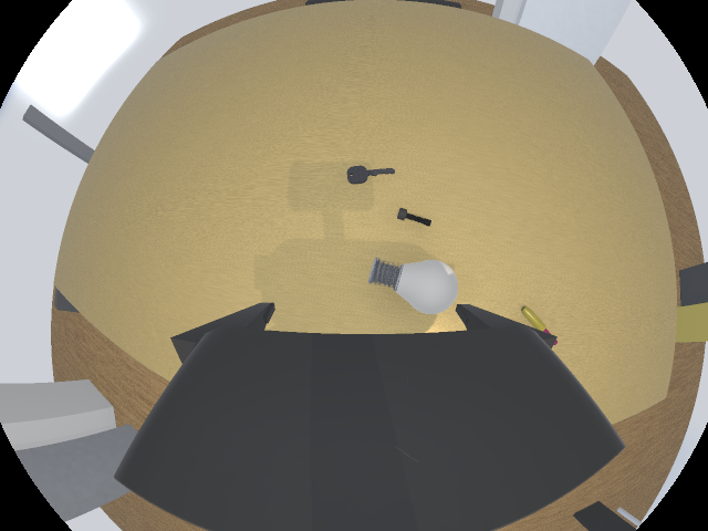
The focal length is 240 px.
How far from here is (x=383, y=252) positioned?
24.5 cm

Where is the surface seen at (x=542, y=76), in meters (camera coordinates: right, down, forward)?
(0.401, -0.401, 0.284)

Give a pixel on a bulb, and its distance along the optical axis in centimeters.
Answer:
(418, 283), 19.1 centimeters

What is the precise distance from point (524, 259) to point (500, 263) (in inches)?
1.39

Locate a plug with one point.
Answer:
(534, 320)

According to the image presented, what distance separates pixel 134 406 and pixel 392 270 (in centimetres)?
210.1

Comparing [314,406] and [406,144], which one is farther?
[406,144]

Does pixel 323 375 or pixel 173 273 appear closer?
pixel 323 375

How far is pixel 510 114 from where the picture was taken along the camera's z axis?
26.7 centimetres

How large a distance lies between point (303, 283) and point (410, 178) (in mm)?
168

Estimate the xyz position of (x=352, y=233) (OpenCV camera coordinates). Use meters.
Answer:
(-0.002, -0.033, 0.252)

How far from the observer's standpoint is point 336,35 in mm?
350

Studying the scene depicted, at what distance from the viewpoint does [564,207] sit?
23.1 cm

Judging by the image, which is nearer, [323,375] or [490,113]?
[323,375]

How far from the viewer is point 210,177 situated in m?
0.295

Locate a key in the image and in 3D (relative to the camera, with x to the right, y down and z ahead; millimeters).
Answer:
[363,174], at (11, -104, 262)

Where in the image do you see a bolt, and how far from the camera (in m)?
(412, 217), 0.239 m

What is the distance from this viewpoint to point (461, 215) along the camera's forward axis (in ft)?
0.800

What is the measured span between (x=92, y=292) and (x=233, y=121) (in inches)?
18.60

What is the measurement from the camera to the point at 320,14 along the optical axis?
394 millimetres

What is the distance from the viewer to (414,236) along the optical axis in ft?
0.804
